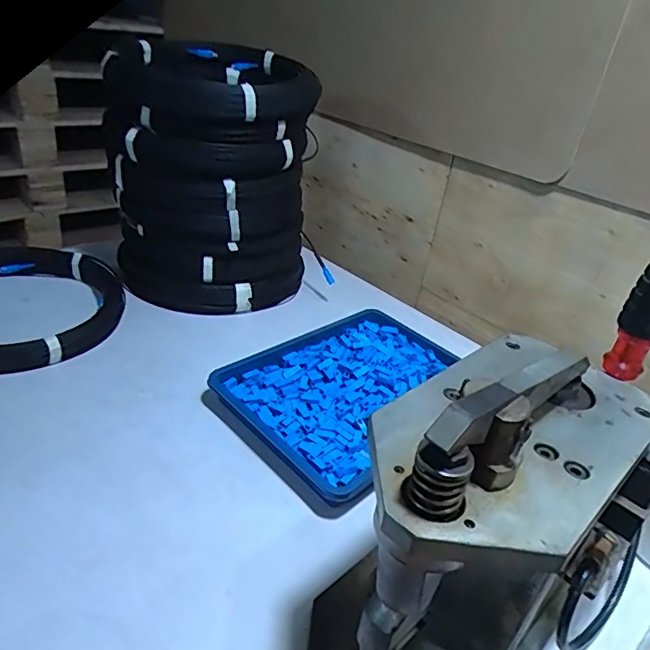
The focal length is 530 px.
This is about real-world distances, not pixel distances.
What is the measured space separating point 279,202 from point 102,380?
35.2 centimetres

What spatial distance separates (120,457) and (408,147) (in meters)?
0.703

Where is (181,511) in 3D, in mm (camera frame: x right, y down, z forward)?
(-143, 185, 524)

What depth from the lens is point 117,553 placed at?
1.557 feet

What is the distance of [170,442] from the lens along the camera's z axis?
0.589 meters

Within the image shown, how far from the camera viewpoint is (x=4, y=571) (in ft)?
1.437

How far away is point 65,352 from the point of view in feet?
2.207

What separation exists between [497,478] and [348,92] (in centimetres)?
86.3

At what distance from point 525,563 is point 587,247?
652mm

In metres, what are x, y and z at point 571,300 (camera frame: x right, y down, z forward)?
(0.391, -0.038, 0.837)

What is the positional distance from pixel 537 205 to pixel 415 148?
238 millimetres

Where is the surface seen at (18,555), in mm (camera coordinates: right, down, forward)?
(-262, 197, 452)

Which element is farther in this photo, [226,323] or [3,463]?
[226,323]

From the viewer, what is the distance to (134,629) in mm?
425

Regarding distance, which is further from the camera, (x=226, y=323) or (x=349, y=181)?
(x=349, y=181)

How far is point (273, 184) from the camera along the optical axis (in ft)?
2.488

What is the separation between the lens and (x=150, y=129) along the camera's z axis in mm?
680

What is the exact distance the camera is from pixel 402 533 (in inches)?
10.80

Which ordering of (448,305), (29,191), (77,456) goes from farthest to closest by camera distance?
1. (29,191)
2. (448,305)
3. (77,456)

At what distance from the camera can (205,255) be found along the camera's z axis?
2.540ft

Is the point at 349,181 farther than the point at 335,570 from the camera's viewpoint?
Yes

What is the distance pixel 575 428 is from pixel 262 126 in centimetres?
53.6

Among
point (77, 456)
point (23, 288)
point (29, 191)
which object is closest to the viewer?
point (77, 456)
